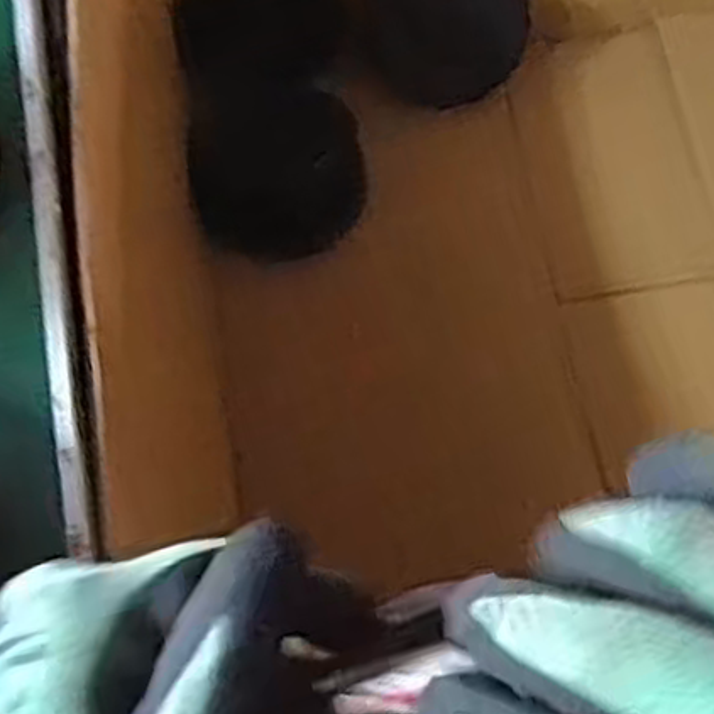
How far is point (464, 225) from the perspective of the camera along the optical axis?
105.8cm

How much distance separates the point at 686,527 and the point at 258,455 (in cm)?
77.1

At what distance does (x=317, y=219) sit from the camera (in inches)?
41.43

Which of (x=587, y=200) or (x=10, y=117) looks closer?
(x=10, y=117)

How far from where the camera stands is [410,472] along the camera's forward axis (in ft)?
3.246

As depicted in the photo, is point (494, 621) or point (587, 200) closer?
point (494, 621)

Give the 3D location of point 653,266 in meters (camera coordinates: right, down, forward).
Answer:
(0.266, -0.081, 1.033)

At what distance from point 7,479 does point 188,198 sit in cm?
48.5

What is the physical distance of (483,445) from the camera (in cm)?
99.6

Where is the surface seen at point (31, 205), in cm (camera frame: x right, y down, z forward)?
(-17.3, -8.1, 64.5)

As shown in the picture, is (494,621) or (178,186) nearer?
(494,621)

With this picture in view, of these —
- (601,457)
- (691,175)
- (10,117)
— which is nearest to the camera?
(10,117)

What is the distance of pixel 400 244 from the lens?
3.471ft

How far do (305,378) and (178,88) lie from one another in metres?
0.266

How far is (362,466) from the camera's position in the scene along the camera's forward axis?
991 millimetres

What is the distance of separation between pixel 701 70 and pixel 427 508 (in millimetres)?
527

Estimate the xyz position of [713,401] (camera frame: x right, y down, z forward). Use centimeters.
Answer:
(30.4, 3.8, 98.1)

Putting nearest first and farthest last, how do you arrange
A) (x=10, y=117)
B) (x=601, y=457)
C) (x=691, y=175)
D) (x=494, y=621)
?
(x=494, y=621)
(x=10, y=117)
(x=601, y=457)
(x=691, y=175)

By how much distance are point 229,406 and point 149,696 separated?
27.95 inches

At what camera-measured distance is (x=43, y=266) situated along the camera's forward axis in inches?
24.76

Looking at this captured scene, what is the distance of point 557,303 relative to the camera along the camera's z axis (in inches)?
40.24

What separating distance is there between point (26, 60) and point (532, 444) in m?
0.515

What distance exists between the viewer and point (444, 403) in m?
1.009
